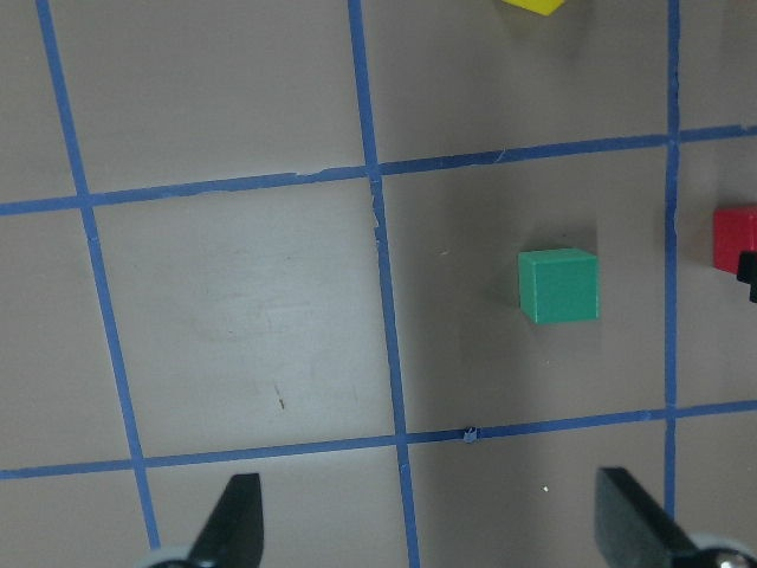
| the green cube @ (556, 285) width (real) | 5.8 cm. |
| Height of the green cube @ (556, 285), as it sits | 5.2 cm. |
